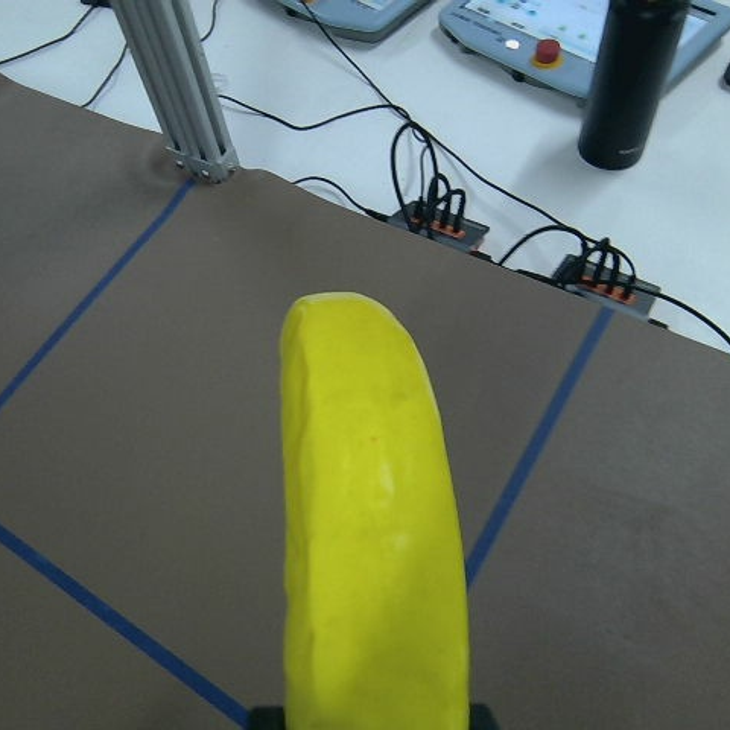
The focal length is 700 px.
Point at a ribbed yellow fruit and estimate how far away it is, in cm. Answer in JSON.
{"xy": [376, 634], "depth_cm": 12.0}
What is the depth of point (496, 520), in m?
0.49
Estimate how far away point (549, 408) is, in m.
0.52
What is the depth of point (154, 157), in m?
0.73
